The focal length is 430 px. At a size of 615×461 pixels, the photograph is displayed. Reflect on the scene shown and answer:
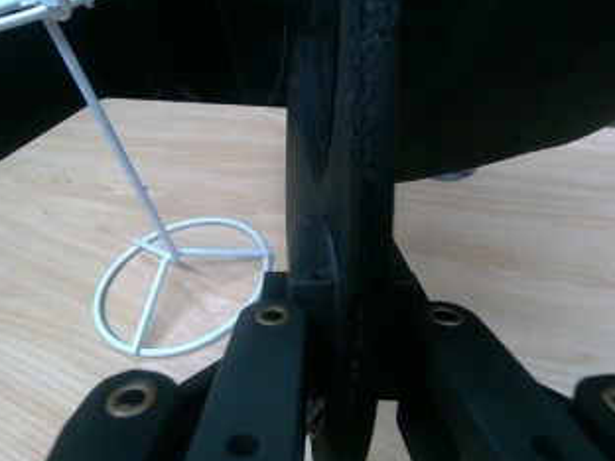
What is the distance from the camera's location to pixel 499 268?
28.8 centimetres

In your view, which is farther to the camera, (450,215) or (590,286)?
(450,215)

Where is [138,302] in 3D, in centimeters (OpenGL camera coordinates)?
(-12.7, -5.4, -31.7)

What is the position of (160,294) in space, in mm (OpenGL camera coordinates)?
(-111, -48, -318)

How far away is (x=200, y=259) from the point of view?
0.342m

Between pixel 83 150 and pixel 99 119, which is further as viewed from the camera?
pixel 83 150

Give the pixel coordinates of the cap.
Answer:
(507, 75)

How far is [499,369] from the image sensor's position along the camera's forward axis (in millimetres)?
62

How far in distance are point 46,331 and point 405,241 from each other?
27.5 centimetres

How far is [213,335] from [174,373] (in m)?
0.033

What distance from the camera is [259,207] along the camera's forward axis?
0.382 metres

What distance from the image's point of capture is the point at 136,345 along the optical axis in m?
0.278

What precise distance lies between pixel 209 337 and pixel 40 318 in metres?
0.149

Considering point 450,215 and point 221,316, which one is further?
point 450,215

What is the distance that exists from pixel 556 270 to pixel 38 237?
0.440m

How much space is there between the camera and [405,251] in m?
0.313

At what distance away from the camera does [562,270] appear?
27.9cm

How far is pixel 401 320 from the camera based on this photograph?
0.079 metres
